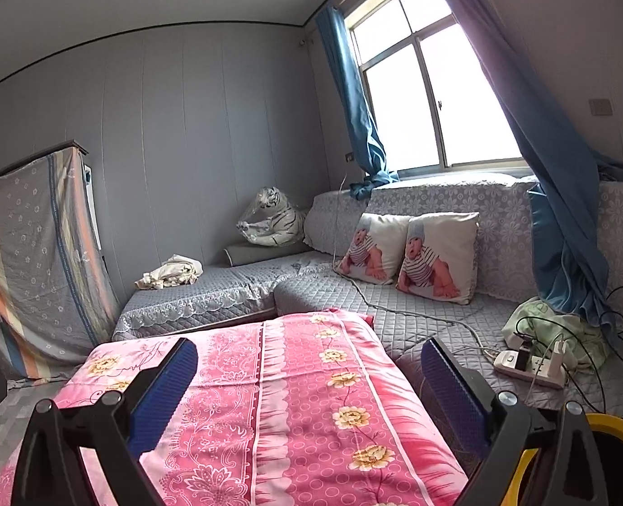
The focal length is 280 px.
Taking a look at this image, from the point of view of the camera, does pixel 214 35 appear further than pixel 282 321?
Yes

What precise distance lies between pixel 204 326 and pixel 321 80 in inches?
100.80

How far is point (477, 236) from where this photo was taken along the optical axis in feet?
3.243

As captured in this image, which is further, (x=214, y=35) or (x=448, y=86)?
(x=214, y=35)

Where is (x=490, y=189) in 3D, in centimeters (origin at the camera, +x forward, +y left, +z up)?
(103.2, -79.7, 28.9)

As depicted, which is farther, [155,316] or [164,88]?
[164,88]

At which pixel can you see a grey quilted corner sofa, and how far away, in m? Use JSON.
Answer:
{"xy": [401, 315], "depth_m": 0.932}

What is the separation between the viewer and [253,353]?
0.545 m

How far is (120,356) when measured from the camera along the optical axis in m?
0.556

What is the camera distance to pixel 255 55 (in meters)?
2.313

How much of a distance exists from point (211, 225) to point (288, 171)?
2.946ft

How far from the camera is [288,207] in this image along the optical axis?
2.421 m

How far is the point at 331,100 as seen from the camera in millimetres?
2467

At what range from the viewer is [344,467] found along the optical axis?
0.242m

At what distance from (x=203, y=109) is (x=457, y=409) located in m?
2.736

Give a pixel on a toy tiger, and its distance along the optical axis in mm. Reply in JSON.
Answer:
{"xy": [273, 218], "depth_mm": 2345}

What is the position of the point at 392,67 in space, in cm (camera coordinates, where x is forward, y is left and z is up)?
(182.4, -66.0, 152.1)

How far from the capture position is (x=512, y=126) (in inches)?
31.50

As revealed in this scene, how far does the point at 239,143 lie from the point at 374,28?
1673 mm
